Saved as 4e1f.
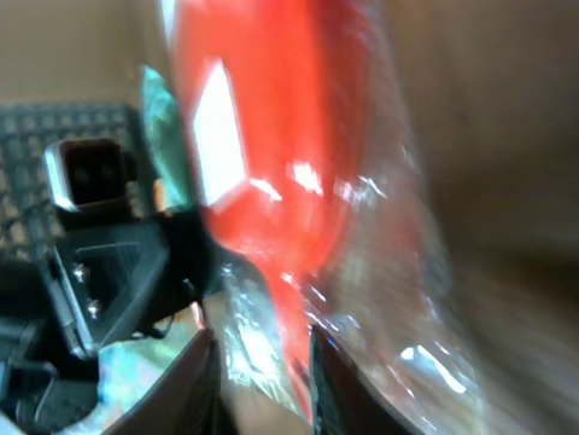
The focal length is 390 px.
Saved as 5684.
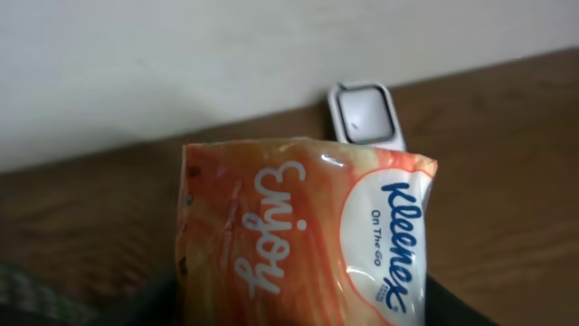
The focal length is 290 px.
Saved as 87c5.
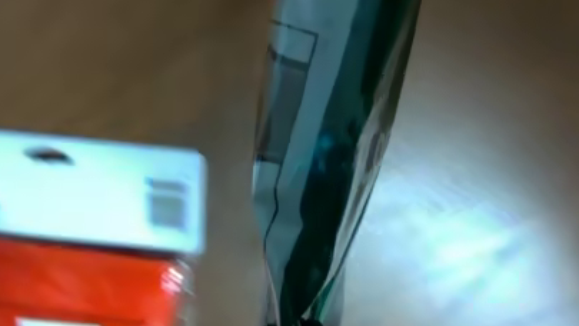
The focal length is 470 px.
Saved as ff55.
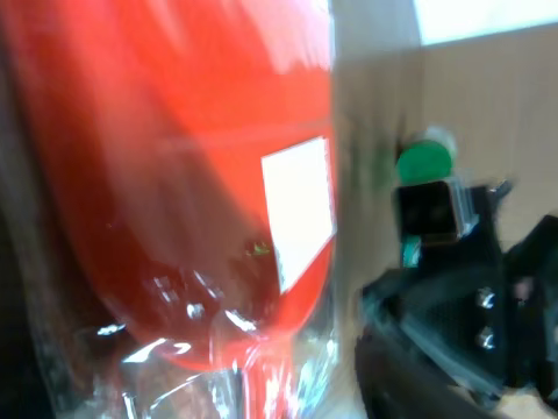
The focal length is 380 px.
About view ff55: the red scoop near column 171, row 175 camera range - 13 cm
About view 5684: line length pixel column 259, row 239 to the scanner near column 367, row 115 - 42 cm
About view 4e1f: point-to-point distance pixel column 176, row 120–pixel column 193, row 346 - 31 cm
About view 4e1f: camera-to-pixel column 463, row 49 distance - 7 cm
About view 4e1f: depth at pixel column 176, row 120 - 36 cm
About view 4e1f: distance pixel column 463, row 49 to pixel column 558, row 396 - 6 cm
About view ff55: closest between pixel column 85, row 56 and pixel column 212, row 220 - pixel column 85, row 56
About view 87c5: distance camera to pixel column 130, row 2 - 25 cm
